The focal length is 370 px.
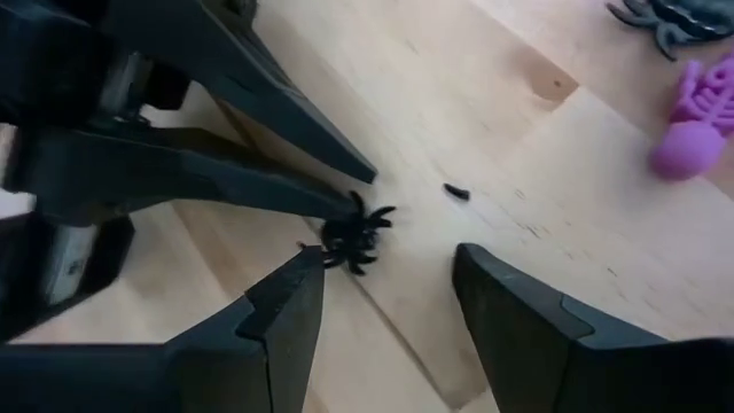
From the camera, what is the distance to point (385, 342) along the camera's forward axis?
11.5cm

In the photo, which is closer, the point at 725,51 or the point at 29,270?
the point at 725,51

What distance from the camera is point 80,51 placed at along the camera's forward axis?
0.317 feet

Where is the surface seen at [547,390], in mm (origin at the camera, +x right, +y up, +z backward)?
(33, -34, -67)

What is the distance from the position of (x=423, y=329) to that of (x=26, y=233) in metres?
0.127

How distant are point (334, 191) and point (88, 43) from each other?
0.077 m

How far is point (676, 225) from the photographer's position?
89mm

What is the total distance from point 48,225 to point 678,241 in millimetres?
179

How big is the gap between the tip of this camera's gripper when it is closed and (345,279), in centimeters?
2.1

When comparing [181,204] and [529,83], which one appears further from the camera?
[181,204]

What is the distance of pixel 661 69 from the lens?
93 millimetres

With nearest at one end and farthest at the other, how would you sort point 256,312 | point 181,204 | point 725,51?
point 256,312
point 725,51
point 181,204

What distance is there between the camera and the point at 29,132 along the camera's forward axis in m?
0.096

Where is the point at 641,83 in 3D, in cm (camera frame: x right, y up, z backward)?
(7.2, 3.1, -9.5)

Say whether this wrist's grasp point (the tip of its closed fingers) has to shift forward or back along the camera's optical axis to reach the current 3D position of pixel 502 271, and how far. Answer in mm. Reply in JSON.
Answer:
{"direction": "back", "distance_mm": 21}

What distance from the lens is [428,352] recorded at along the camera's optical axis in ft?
0.358

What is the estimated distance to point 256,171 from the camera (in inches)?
4.21

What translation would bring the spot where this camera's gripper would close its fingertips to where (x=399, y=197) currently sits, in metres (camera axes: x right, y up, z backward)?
(0.001, 0.020, -0.009)

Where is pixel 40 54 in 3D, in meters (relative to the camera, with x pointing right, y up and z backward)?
(-0.078, 0.036, -0.090)

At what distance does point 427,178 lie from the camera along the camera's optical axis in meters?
0.115

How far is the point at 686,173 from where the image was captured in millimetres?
83

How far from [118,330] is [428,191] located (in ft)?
0.488

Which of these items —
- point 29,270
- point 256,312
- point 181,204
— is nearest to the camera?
point 256,312

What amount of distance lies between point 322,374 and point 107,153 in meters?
0.091

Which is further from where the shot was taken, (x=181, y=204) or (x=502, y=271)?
(x=181, y=204)

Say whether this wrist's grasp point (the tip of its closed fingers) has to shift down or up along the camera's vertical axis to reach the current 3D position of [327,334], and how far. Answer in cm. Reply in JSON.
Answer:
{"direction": "down", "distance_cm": 2.4}

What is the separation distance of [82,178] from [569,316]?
117 mm
